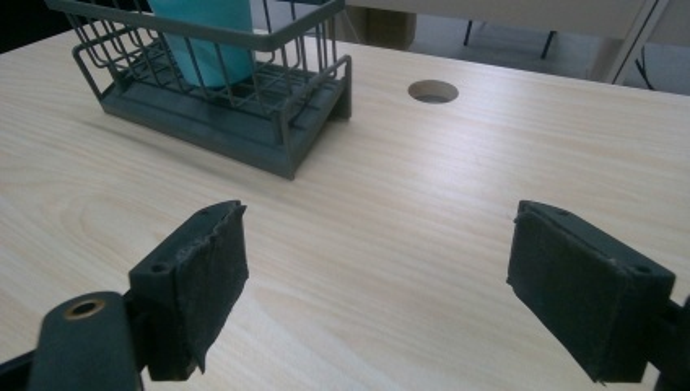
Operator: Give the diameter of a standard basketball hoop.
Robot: A standard basketball hoop is about 45.7 cm (18 inches) in diameter.
Operator: In terms of distance to the camera, which is greater: pixel [210, 331] or pixel [75, 269]? Reply in plain English.
Robot: Pixel [75, 269] is deeper.
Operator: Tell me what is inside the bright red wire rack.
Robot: The wire rack is dark grey, not red, and it holds a teal object.
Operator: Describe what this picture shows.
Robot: Two dark gripper fingers are open above a light wood-grain tabletop, with a dark grey wire rack holding a teal object and a round hole in the table behind them.
Operator: Looking at this photo, what's the depth of the basket at pixel [212, 90]? Reply in plain English.
Robot: 0.296 m, roughly.
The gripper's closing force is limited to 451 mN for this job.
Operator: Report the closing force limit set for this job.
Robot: The closing force limit is 451 mN.
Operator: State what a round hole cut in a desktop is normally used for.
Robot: Passing cables through
Operator: Camera-to-pixel [402, 367] range? Reply in plain English.
Robot: The camera is 0.167 m from pixel [402, 367].
